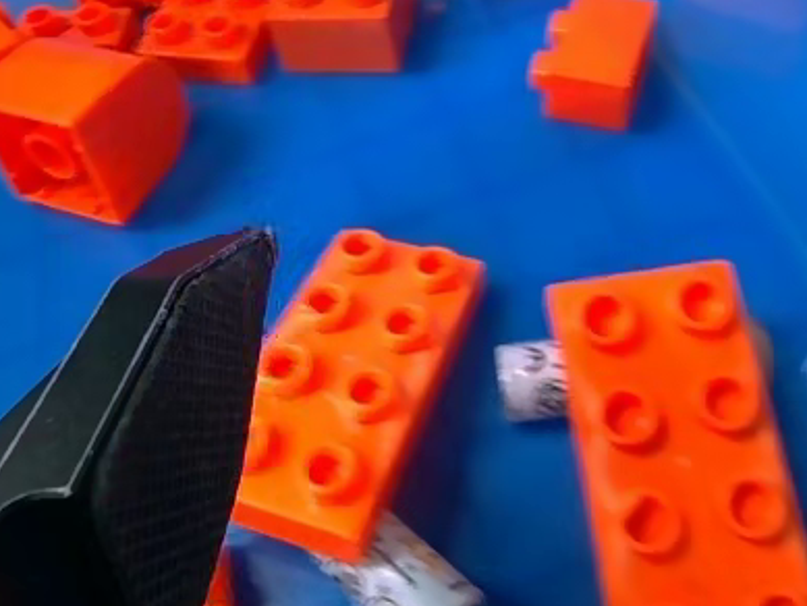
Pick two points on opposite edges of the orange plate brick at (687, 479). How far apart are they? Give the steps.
Real size ≈ 3.1 cm
Opposite edges: (587, 498), (785, 461)
Size in pixels = sqrt((785 - 587)^2 + (498 - 461)^2) = 201 px
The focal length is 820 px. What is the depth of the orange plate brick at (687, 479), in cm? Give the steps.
Distance = focal length * real size / size in pixels = 820 * 3.1 / 201 = 12.6 cm
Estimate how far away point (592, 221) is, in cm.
17.2
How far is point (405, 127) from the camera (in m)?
0.19
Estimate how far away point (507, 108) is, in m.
0.19
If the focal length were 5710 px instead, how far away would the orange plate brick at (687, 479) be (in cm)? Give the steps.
Distance = focal length * real size / size in pixels = 5710 * 3.1 / 201 = 88.1 cm
